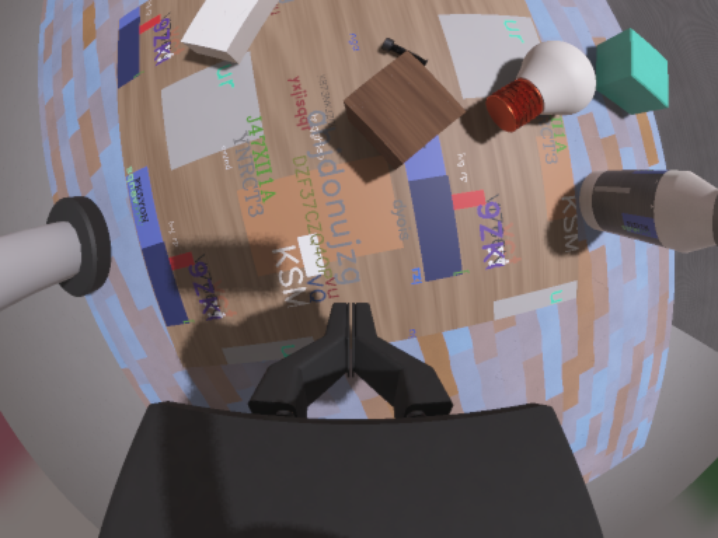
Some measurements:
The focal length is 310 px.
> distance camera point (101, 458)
124.3 centimetres
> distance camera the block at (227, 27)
13.7 centimetres
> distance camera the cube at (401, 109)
13.3 centimetres
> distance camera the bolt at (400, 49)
15.5 centimetres
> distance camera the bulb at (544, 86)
12.7 centimetres
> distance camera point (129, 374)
23.1 centimetres
